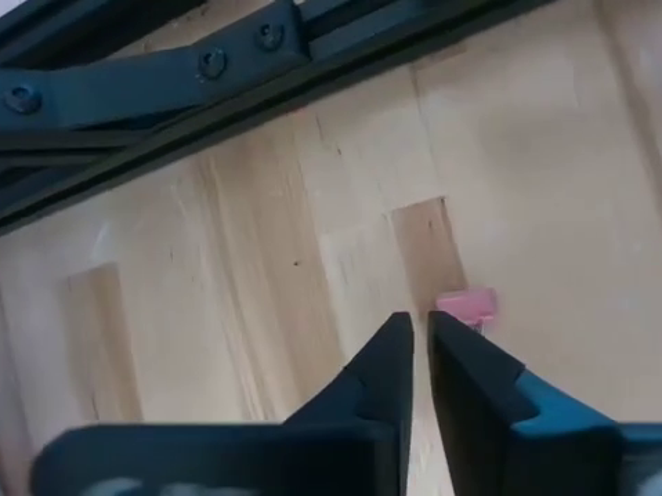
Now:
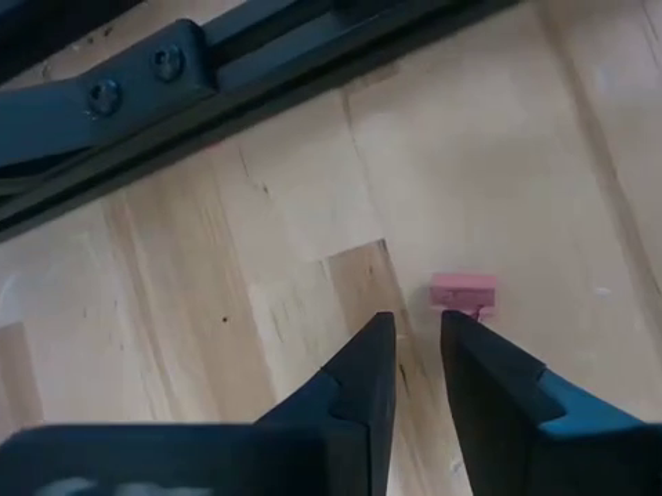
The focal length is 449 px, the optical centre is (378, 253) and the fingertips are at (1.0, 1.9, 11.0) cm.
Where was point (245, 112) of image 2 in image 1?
[325, 82]
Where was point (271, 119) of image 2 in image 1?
[347, 89]
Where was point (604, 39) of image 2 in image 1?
[650, 22]
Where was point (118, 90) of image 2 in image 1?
[224, 57]
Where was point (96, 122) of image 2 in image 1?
[203, 84]
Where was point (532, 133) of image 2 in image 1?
[581, 107]
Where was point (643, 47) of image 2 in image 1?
out of view
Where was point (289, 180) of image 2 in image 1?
[360, 143]
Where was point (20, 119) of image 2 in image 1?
[143, 79]
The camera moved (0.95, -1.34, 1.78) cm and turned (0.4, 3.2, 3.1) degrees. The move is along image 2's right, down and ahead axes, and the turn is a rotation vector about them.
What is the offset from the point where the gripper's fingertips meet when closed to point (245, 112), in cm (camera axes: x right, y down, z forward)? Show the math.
Same point in image 1: (325, 82)
Lens distortion: small
With the camera's turn undone = (325, 82) rotated by (-0.4, -3.2, -3.1) degrees = (290, 88)
Shift in x = 290 - 245 = 45 px
Pixels from centre = 290 - 378 = -88 px
Depth = (focal length × move right - pixels from centre × move ahead) / shift = (449 × 0.95 - (-88) × 1.78) / 45 = (426.55 - (-156.64)) / 45 = 583.19 / 45 = 13.0 cm
Right of the camera = (x - centre x) × depth / focal length = (245 - 378) × 13.0 / 449 = -3.9 cm
Down from the camera = (y - centre y) × depth / focal length = (112 - 253) × 13.0 / 449 = -4.1 cm
From the fingertips = (right, down, depth) - fingertips = (-3.9, -4.1, 13.0) - (1.0, 1.9, 11.0) = (-4.9, -6.0, 2.0) cm
Would closing now pinch that exact spot? no
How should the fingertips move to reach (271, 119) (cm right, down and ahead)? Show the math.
Same point in image 1: (347, 89)
Lens distortion: small
With the camera's turn undone = (347, 89) rotated by (-0.4, -3.2, -3.1) degrees = (313, 94)
Shift in x = 313 - 271 = 42 px
Pixels from centre = 313 - 378 = -65 px
Depth = (focal length × move right - pixels from centre × move ahead) / shift = (449 × 0.95 - (-65) × 1.78) / 42 = (426.55 - (-115.7)) / 42 = 542.25 / 42 = 12.9 cm
Right of the camera = (x - centre x) × depth / focal length = (271 - 378) × 12.9 / 449 = -3.1 cm
Down from the camera = (y - centre y) × depth / focal length = (119 - 253) × 12.9 / 449 = -3.8 cm
From the fingertips = (right, down, depth) - fingertips = (-3.1, -3.8, 12.9) - (1.0, 1.9, 11.0) = (-4.1, -5.7, 1.9) cm
Would closing now pinch that exact spot? no
